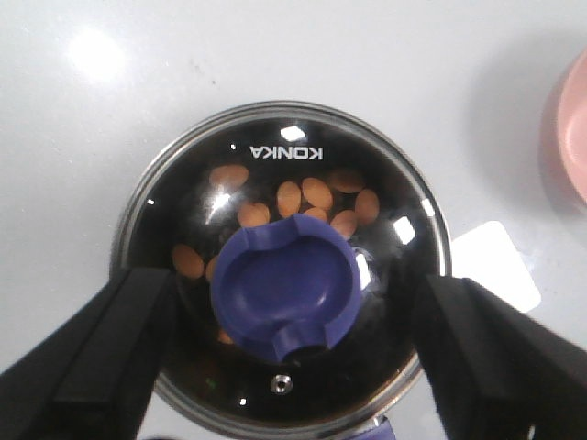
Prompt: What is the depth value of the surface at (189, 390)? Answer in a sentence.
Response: Along the camera's viewing axis, the surface at (189, 390) is 0.228 meters out.

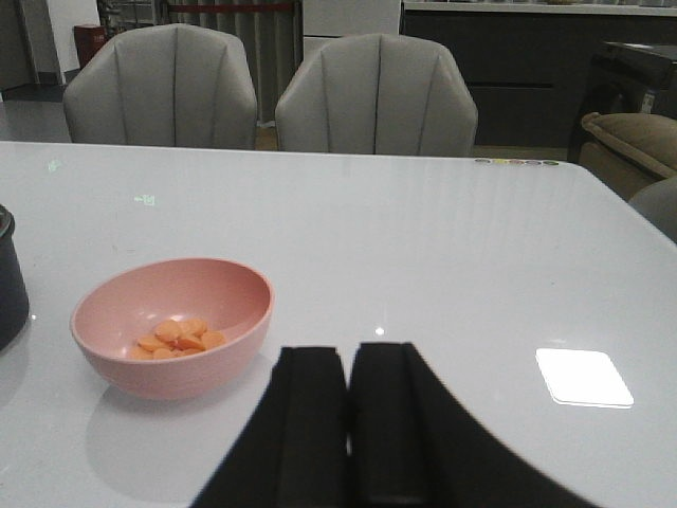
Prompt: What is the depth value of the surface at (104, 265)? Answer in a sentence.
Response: Along the camera's viewing axis, the surface at (104, 265) is 0.529 meters out.

